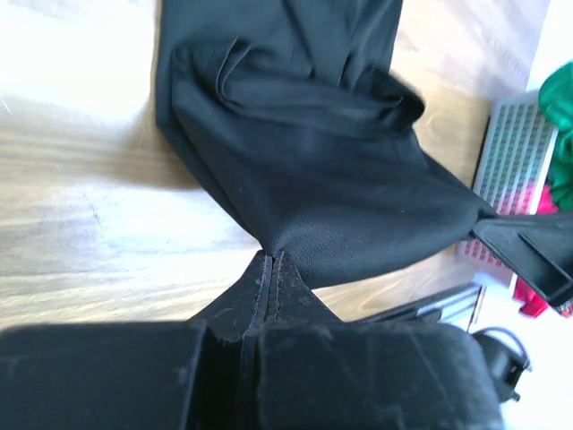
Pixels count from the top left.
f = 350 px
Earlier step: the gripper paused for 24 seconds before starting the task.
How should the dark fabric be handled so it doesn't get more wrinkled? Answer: Grip it by the edges and smooth it gently.
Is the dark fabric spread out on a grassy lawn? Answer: No, it's on a wood-grain surface.
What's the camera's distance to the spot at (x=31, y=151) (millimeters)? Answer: 171
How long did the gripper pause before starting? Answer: 24 seconds
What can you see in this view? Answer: Dark fabric on a wooden surface, black gripper parts, a pale perforated basket, green and pink-red fabric, and some black equipment.
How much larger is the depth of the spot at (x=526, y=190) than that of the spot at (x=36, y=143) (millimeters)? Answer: 347
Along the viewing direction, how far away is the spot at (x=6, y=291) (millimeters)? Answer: 178
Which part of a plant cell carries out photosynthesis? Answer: The chloroplast
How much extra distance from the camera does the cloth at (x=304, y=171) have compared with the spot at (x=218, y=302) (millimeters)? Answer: 120
